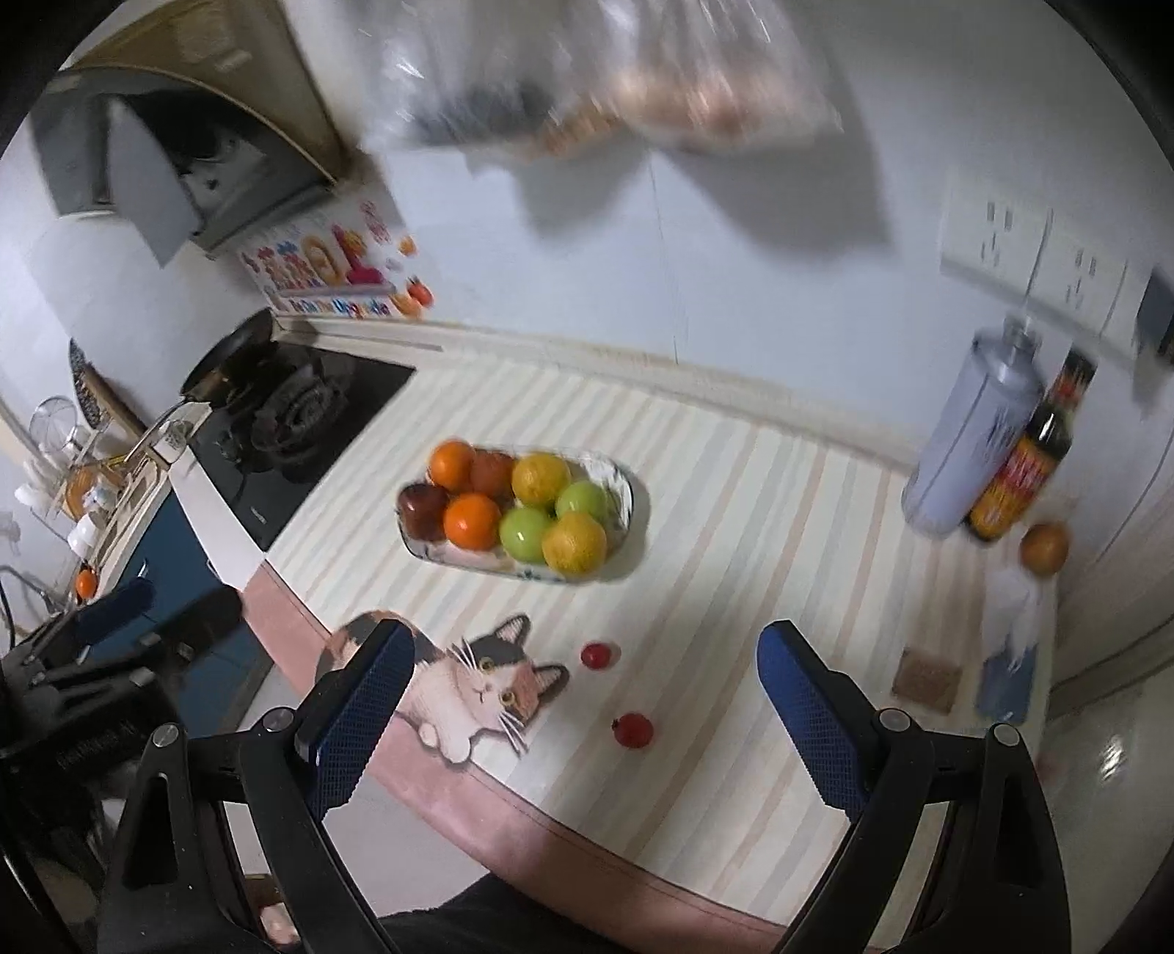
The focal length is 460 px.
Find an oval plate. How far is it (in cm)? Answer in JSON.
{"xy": [596, 468], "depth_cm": 50.0}
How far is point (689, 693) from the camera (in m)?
0.37
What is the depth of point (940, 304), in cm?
28.0
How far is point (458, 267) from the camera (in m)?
0.58
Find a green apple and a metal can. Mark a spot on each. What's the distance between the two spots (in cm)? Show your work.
Green apple: at (523, 528), depth ≈ 43.4 cm
Metal can: at (972, 461), depth ≈ 29.1 cm
Gap in the image plane ≈ 40.5 cm
Depth gap = 43.4 - 29.1 = 14.3 cm
Distance = √(gap in the image plane² + depth gap²) = √(40.5² + 14.3²) = 43.0 cm
